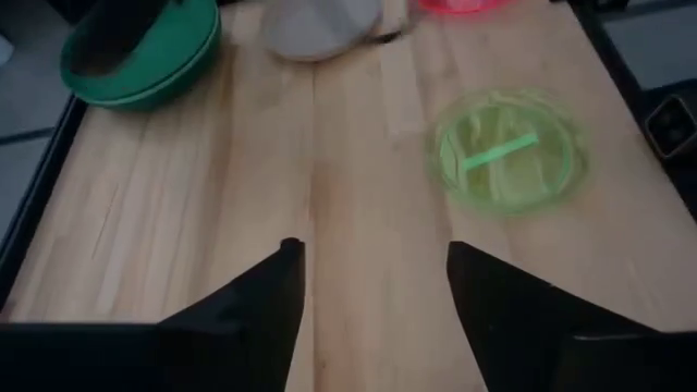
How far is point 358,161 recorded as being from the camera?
395 millimetres

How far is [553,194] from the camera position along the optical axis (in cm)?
32.9

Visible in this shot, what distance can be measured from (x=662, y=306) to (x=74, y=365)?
14.28 inches

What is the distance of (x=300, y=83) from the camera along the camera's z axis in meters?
0.477

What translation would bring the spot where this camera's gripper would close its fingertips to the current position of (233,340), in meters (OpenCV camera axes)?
(-0.028, 0.003, -0.055)

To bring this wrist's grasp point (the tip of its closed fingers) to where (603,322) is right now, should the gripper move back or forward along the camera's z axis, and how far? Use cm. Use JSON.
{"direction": "back", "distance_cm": 5.0}

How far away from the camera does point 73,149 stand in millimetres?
517

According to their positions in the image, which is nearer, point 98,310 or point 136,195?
point 98,310

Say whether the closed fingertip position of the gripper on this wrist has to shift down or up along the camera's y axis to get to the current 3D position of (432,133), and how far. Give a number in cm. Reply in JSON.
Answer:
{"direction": "up", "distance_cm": 9.3}

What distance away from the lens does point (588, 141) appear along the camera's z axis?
0.347m

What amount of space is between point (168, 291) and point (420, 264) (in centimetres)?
26.2

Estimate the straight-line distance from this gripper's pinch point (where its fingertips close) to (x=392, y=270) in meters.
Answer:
0.225

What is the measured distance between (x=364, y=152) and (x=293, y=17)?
296 millimetres

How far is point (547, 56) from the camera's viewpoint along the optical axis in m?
0.408

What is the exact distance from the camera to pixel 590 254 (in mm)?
298

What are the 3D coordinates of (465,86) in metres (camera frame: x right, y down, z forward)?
(0.134, -0.133, 0.413)

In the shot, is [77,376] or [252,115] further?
[252,115]

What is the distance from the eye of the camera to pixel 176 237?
0.398 meters

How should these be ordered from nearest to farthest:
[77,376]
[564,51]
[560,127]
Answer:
1. [77,376]
2. [560,127]
3. [564,51]

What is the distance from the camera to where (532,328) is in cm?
6.7

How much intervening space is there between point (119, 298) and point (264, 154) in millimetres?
223

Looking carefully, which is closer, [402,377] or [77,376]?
[77,376]

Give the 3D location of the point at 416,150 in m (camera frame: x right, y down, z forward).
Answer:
(0.071, -0.054, 0.385)

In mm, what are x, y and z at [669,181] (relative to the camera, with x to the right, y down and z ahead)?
(285, -17, 313)

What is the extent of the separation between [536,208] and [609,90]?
0.164 metres

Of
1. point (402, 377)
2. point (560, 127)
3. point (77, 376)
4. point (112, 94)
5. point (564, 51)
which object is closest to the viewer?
point (77, 376)

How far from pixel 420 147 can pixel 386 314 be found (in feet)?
0.593
